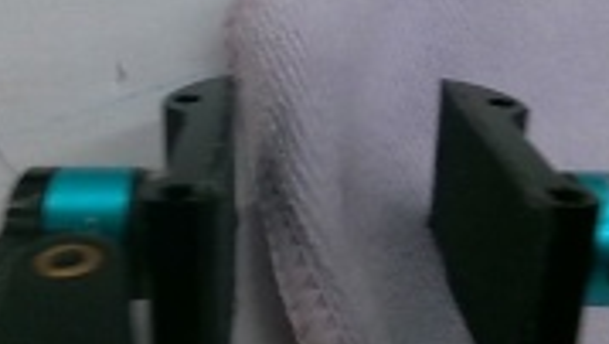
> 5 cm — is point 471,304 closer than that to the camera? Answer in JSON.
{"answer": false}
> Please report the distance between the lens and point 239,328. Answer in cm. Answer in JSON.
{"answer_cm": 9.1}
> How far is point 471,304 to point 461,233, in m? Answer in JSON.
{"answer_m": 0.008}
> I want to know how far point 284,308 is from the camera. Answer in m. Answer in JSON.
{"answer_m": 0.091}
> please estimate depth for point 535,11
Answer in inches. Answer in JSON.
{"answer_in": 5.2}
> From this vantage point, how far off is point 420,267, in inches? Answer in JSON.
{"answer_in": 3.8}
